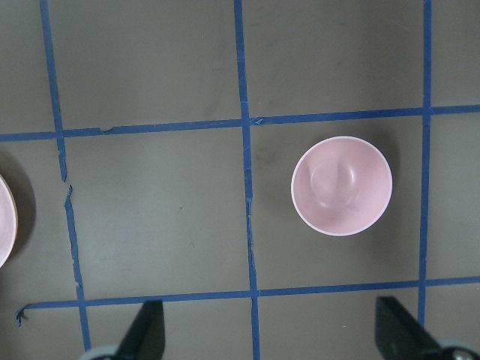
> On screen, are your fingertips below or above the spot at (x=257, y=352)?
above
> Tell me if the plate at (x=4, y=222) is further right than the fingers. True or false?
false
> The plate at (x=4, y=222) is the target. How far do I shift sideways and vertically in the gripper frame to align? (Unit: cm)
32.7 cm to the left, 2.8 cm down
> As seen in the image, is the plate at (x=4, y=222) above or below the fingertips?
above
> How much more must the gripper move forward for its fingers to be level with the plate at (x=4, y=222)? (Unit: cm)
29.3 cm
